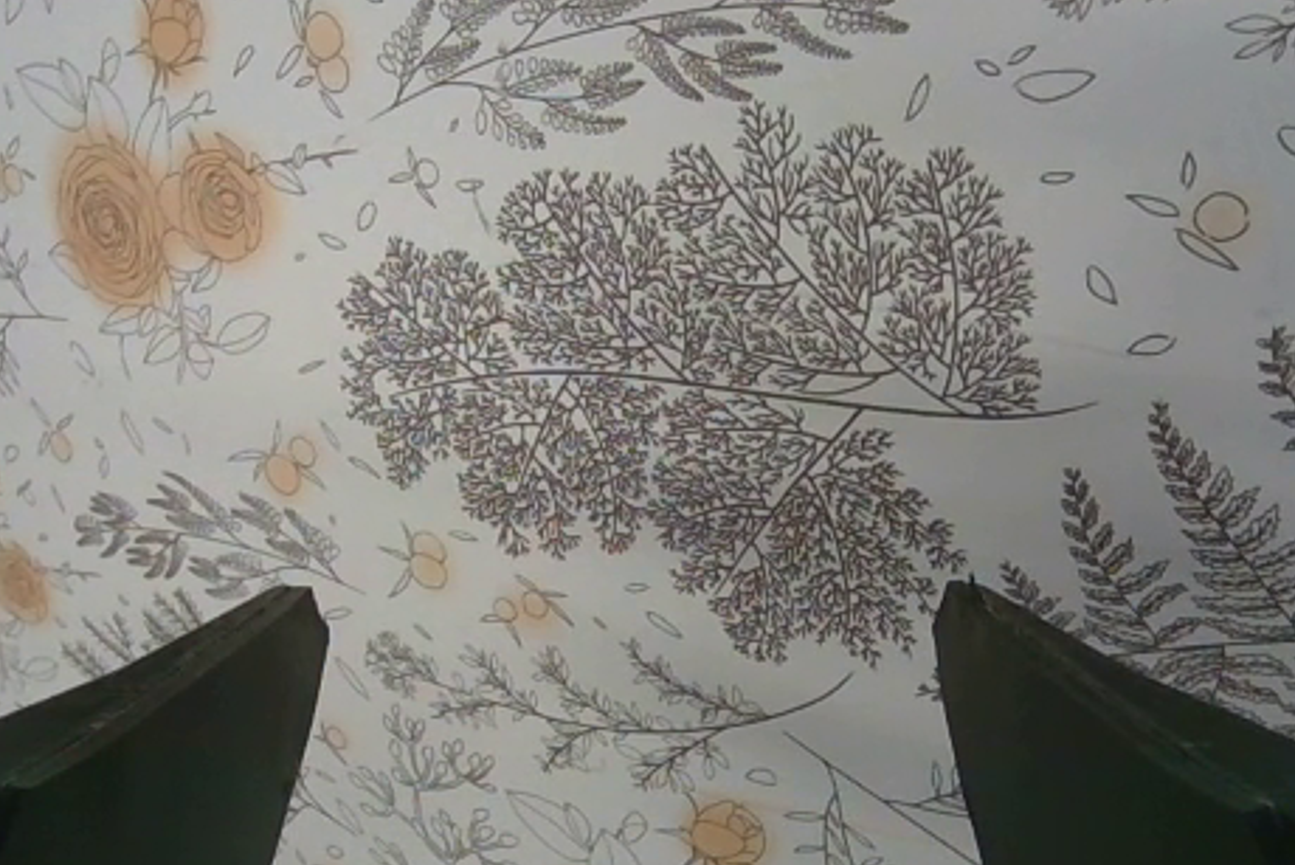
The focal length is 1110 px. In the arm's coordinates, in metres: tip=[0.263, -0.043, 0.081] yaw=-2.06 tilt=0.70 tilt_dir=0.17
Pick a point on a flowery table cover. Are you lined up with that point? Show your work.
Flowery table cover: pixel (615, 229)
Where the gripper would land if lowered straight down: (807, 456)
Offset right in the picture: about -0.040 m
Offset up in the picture: about 0.040 m
Picture right, in the arm's axes = (cos(yaw), sin(yaw)) = (cos(-2.06), sin(-2.06)) = (-0.470, -0.883)
Picture up, in the arm's axes = (-sin(yaw), cos(yaw)) = (0.883, -0.470)
Move = offset right * picture right + offset up * picture up = -0.040 * (-0.470, -0.883) + 0.040 * (0.883, -0.470) = (0.054, 0.017) m
New position = tip + move = (0.263, -0.043) + (0.054, 0.017) = (0.317, -0.026) m
Length of the move = sqrt(0.054^2 + 0.017^2) = 0.057 m
Lined up (within 0.02 m)? 0.057 >= 0.02, so no
